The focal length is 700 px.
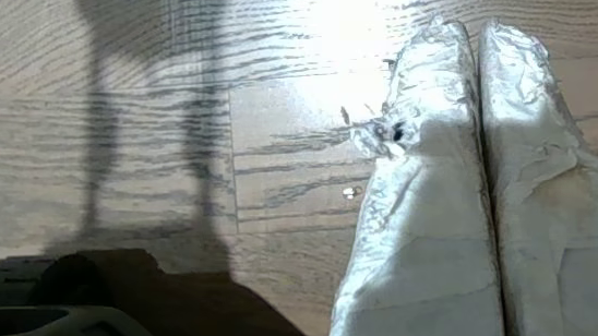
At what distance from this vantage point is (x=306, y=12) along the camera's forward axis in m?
0.597

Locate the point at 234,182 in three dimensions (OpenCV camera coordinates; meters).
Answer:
(-0.052, 0.011, 0.624)

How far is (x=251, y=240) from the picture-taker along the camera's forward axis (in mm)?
625

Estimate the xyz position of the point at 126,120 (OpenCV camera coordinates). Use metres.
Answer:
(-0.147, -0.043, 0.642)

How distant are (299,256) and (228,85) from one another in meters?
0.158

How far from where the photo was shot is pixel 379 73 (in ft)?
1.923

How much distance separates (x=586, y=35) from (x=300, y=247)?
0.298m

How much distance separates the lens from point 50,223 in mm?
667

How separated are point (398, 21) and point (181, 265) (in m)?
0.282

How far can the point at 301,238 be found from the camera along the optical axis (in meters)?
0.614

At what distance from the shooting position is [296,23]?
0.600 m

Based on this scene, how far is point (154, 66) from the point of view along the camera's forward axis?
0.632 metres

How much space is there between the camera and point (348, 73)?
59.3 centimetres

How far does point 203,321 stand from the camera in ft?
2.105

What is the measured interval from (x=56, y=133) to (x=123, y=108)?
0.066m

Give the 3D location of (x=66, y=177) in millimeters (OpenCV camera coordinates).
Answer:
(-200, 6, 659)

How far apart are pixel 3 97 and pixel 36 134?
45 millimetres

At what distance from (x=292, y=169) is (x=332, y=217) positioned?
0.053 m
